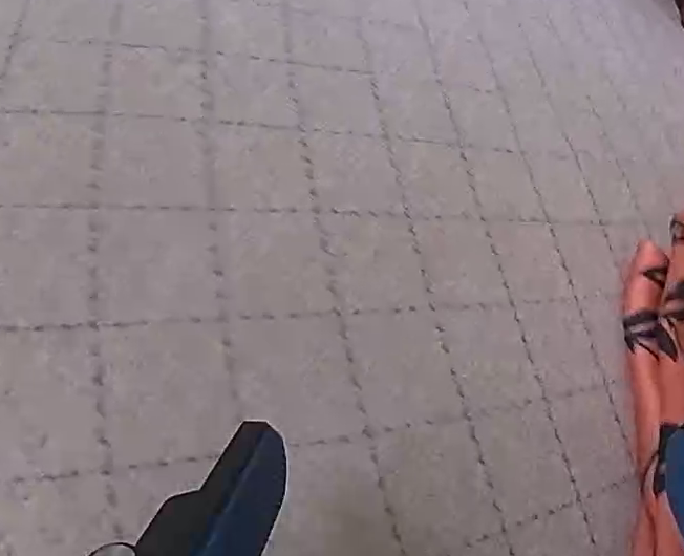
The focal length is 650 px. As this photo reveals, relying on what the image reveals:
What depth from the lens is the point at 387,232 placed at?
0.19 metres

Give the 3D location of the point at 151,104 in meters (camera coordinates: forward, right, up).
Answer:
(0.175, -0.056, 0.048)

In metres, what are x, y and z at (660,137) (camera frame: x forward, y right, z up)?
(0.327, 0.177, 0.080)

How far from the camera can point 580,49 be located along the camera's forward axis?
334 mm

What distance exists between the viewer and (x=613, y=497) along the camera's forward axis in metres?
0.18

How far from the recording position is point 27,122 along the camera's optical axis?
15.4cm

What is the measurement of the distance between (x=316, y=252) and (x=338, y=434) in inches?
1.99

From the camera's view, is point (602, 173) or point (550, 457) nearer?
point (550, 457)

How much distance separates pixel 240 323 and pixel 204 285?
0.50 inches

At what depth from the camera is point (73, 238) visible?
0.474ft

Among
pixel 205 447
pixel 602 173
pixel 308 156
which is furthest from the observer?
pixel 602 173

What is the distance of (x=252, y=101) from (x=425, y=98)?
7.6 cm

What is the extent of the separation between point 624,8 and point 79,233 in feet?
1.37

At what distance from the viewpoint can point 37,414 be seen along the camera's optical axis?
0.12 m

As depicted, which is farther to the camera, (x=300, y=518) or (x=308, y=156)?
(x=308, y=156)

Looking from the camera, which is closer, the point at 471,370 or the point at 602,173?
the point at 471,370

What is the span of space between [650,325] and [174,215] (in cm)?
16.7

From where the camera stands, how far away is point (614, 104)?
0.32m

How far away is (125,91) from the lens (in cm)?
17.3

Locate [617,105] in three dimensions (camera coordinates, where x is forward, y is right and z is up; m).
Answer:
(0.322, 0.148, 0.096)

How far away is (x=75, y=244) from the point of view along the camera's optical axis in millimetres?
144

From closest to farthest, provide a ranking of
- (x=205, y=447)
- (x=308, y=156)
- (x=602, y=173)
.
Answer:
(x=205, y=447) < (x=308, y=156) < (x=602, y=173)
